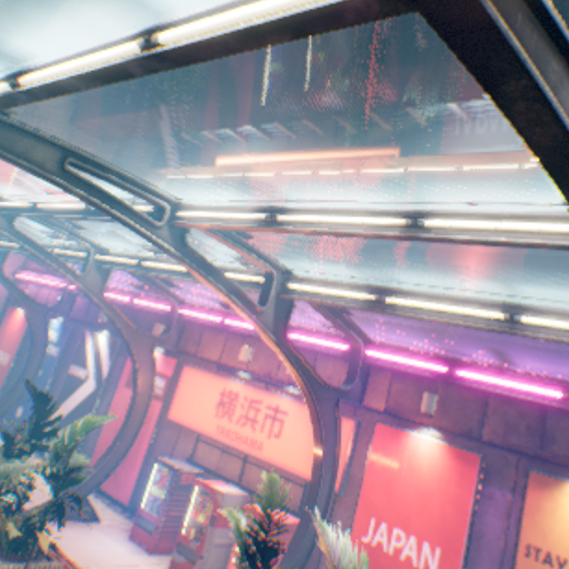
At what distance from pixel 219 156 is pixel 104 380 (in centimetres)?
1321

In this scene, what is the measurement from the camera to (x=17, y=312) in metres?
28.3

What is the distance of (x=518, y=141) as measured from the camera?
18845mm

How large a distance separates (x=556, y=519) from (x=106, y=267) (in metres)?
12.2

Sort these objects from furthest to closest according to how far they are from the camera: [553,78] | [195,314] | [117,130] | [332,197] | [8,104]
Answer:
[332,197]
[117,130]
[195,314]
[8,104]
[553,78]

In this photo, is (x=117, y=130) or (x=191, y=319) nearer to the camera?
(x=191, y=319)

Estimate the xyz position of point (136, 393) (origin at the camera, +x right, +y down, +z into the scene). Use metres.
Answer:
(-4.18, 2.95, 18.17)

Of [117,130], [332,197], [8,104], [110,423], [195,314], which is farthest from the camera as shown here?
[332,197]

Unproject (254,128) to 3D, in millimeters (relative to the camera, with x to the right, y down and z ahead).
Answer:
(-1325, -7380, 26961)

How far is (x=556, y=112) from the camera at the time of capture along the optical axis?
293 centimetres

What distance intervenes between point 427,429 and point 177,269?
6.71 meters

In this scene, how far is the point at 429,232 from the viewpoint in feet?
21.1

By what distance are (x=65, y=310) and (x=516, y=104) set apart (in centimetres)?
2299

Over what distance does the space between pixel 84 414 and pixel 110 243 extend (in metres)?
16.1

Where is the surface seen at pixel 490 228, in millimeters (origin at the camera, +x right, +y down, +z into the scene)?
(2123, -598, 5924)

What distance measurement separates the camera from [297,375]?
40.7 feet

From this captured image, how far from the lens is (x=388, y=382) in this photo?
1426 centimetres

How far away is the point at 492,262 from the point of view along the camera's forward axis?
117 feet

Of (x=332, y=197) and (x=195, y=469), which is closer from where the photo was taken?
(x=195, y=469)

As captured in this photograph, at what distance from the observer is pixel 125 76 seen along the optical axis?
436 cm

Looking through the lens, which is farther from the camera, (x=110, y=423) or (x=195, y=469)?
(x=110, y=423)

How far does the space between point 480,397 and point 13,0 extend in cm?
2212

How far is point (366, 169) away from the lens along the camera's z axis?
962 inches
